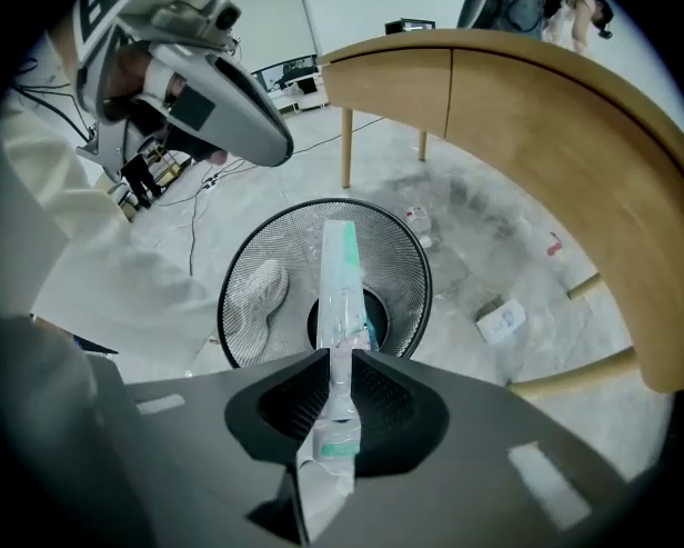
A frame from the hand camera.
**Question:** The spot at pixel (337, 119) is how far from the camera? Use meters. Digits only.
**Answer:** 1.202

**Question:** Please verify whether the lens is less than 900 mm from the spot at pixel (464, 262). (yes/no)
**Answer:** Yes.

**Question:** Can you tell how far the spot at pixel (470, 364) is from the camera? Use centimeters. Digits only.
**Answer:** 29.8

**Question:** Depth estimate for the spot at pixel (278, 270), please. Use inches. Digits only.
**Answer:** 17.7

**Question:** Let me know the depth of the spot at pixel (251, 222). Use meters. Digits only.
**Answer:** 0.653

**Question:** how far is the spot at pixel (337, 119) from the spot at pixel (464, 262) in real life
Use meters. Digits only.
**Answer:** 1.642

